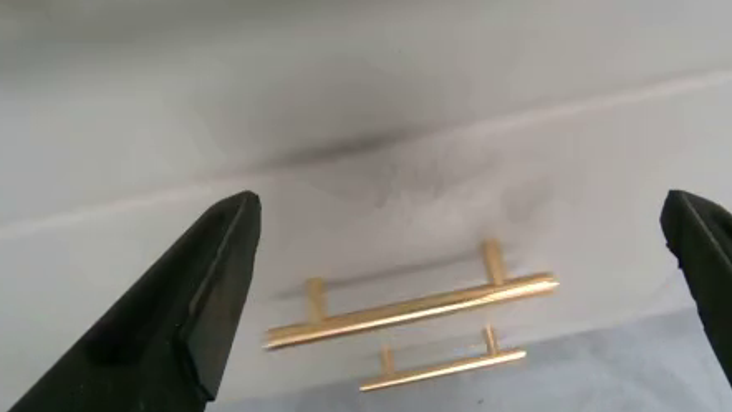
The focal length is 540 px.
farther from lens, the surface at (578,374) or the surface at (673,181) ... the surface at (578,374)
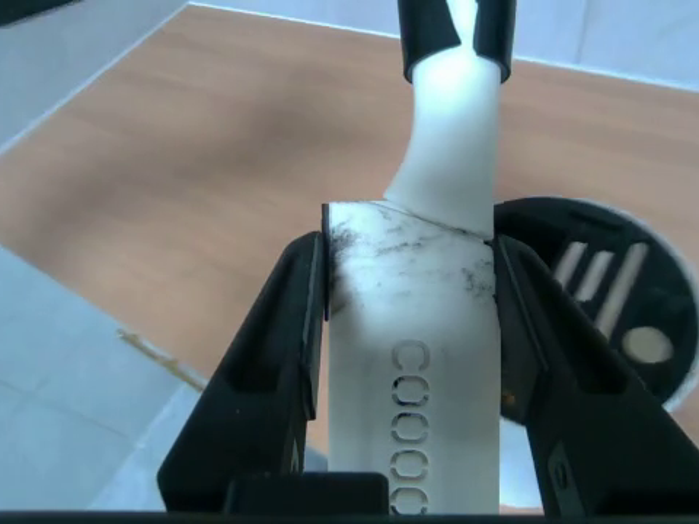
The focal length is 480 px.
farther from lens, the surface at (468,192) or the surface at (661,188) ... the surface at (661,188)
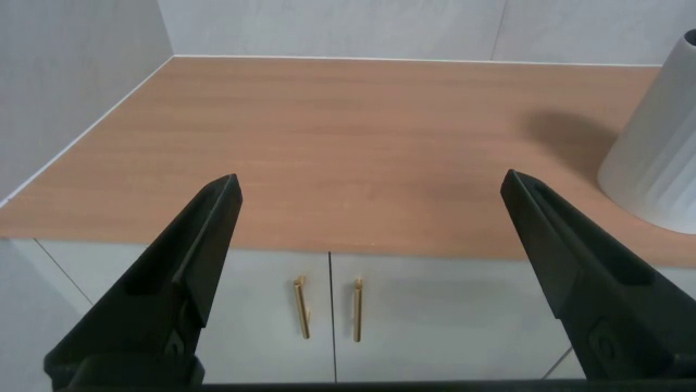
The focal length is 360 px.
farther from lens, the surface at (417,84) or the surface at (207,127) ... the surface at (417,84)
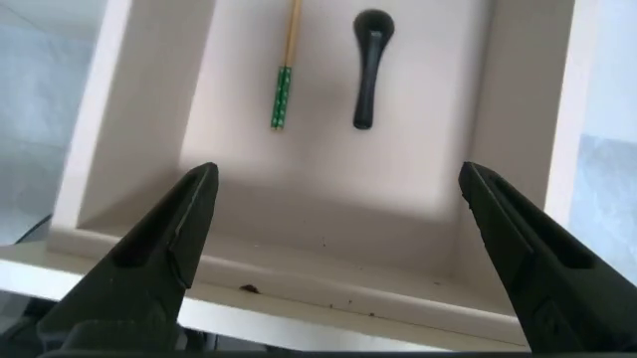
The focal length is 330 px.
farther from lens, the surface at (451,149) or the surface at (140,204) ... the surface at (451,149)
